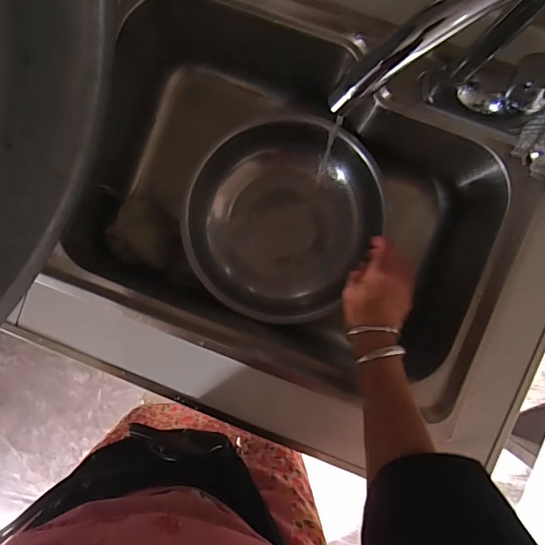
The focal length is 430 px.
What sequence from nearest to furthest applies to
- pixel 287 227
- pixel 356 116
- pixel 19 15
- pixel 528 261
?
pixel 19 15, pixel 528 261, pixel 356 116, pixel 287 227

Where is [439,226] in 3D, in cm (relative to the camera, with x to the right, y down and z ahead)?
(24.1, -6.6, 63.9)

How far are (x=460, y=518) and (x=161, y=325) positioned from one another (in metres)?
0.35

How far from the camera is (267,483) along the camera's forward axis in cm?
52.4

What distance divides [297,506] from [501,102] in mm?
493

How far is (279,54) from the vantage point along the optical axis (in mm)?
854

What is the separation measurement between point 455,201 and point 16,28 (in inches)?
21.49

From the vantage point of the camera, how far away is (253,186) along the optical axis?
67.7 centimetres

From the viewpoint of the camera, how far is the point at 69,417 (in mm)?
1251

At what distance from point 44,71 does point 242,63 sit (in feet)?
1.86

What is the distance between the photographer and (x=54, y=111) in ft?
1.26

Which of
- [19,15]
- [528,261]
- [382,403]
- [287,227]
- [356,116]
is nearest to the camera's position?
[19,15]

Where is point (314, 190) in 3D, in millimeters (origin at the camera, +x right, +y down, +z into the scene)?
(64, -127, 668)

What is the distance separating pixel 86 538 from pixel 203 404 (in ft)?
0.87

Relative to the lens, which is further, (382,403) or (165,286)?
(165,286)

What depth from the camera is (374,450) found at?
421 mm

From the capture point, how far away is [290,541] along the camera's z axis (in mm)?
427

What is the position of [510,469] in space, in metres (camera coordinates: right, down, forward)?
(0.693, 0.577, 1.283)

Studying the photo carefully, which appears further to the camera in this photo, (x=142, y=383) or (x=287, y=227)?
(x=287, y=227)

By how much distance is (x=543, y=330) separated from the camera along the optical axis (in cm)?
51.2

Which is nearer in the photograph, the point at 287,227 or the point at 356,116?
the point at 356,116

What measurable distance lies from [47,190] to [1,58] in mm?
114

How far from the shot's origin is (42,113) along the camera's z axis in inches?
15.04
